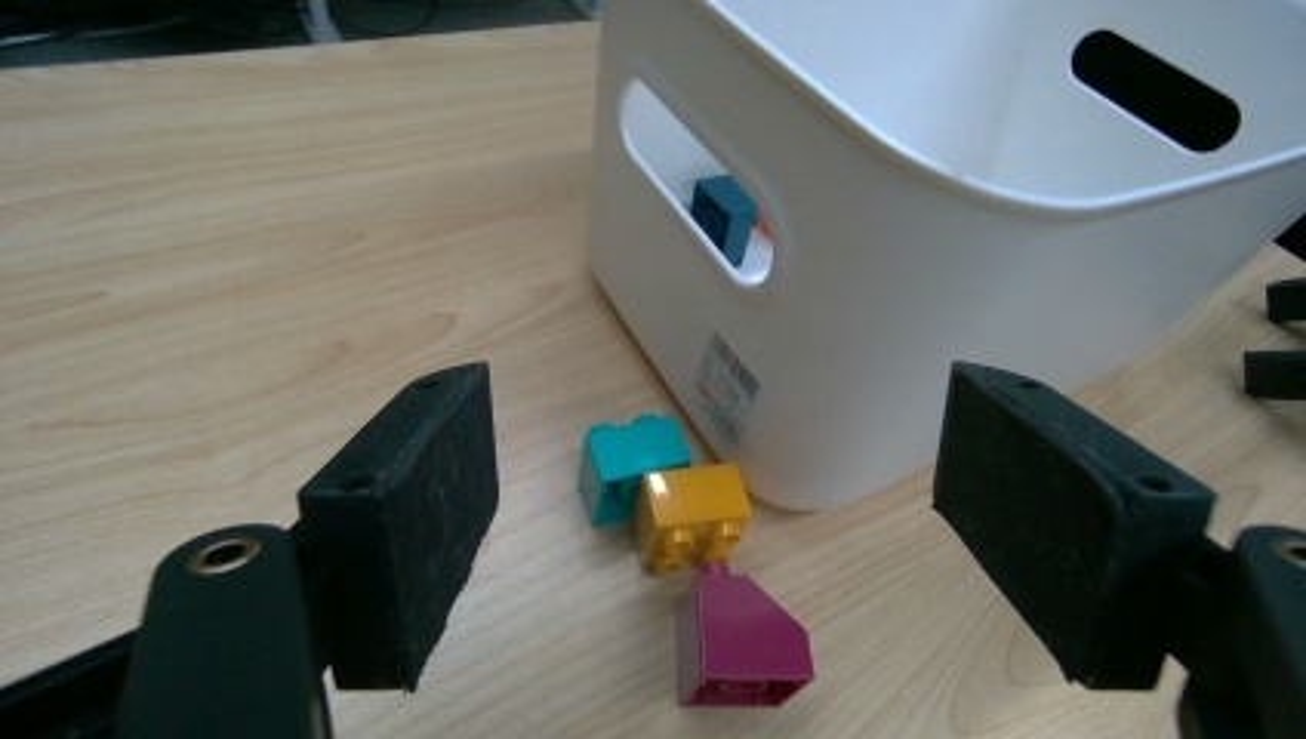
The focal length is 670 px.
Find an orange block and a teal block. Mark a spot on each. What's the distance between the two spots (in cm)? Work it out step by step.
Orange block: at (697, 512), depth ≈ 20.6 cm
Teal block: at (623, 463), depth ≈ 21.3 cm
Difference across the image ≈ 2.7 cm
Depth difference = 21.3 - 20.6 = 0.7 cm
Distance = √(difference across the image² + depth difference²) = √(2.7² + 0.7²) = 2.8 cm
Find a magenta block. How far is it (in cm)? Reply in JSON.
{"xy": [740, 638], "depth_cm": 18.3}
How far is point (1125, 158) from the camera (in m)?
0.315
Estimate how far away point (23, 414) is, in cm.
22.1
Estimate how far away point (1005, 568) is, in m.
0.085
